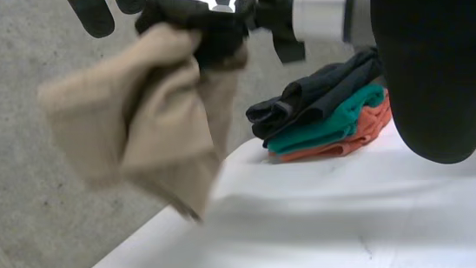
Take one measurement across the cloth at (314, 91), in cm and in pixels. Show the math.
True span ≈ 7.9 cm
Edges: (307, 76), (327, 116)
Apparent span = √((327 − 307)² + (116 − 76)²) = 45 px
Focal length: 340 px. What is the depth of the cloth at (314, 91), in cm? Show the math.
Depth = focal length × true span ÷ apparent span = 340 × 7.9 ÷ 45 = 59.7 cm
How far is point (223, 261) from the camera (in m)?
0.473
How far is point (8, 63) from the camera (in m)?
0.618
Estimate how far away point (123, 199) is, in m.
0.727
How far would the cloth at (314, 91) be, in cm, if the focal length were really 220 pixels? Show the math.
Depth = focal length × true span ÷ apparent span = 220 × 7.9 ÷ 45 = 38.6 cm
